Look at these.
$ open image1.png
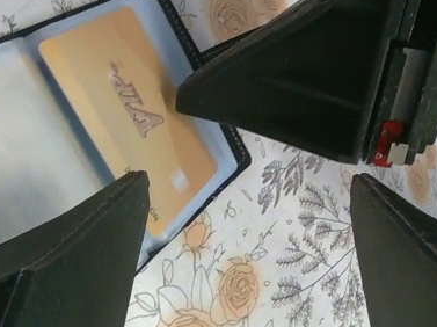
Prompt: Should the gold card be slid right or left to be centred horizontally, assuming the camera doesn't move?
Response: Right

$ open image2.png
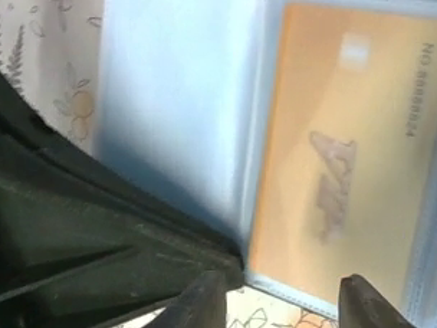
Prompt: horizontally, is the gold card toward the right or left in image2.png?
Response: Right

